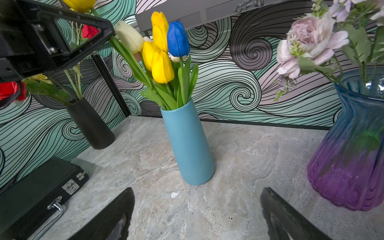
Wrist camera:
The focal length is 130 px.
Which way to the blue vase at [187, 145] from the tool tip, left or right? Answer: left
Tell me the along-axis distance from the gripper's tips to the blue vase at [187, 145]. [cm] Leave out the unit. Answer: 17.3
